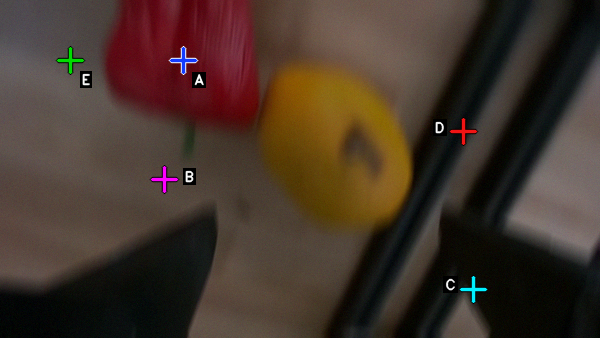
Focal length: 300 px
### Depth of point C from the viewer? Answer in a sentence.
I'd say 88mm.

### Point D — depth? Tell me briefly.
183mm or so.

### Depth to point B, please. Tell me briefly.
Around 180mm.

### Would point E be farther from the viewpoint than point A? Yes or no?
yes

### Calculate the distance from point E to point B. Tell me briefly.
Best guess: 78mm.

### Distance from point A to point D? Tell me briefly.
Around 159mm.

